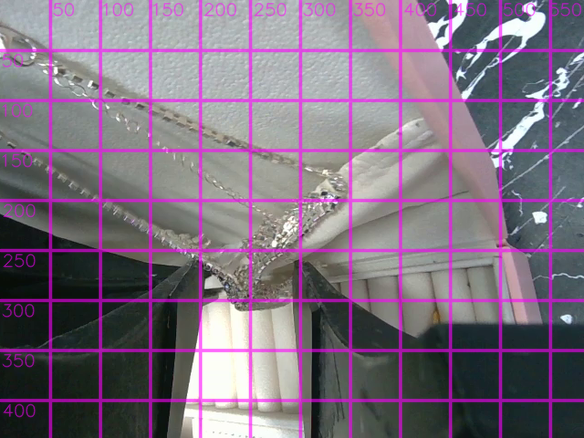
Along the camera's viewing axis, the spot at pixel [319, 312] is 9.2 cm out.
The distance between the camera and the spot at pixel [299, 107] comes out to 10.5 cm.
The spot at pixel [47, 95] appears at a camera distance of 9.8 cm.
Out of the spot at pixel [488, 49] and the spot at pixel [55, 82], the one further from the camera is the spot at pixel [488, 49].
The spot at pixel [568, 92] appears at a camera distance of 20.1 cm.
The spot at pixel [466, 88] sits 22.7 cm from the camera.
